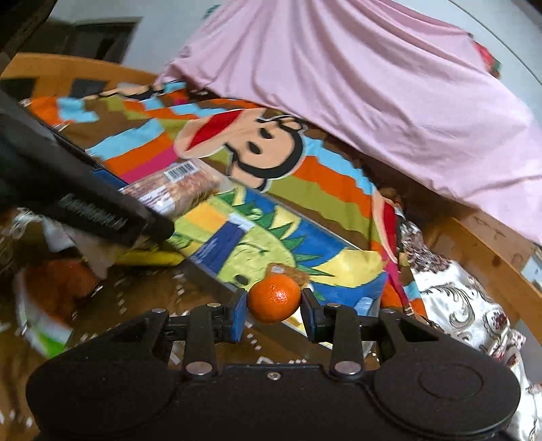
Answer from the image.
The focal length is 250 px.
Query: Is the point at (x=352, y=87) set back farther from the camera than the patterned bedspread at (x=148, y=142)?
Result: yes
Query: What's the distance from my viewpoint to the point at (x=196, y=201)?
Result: 20.3 cm
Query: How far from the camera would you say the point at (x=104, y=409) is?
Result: 3.4 cm
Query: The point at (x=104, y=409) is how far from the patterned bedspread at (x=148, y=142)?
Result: 53.4 cm
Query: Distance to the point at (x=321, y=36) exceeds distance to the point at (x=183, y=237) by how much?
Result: 35.0 cm
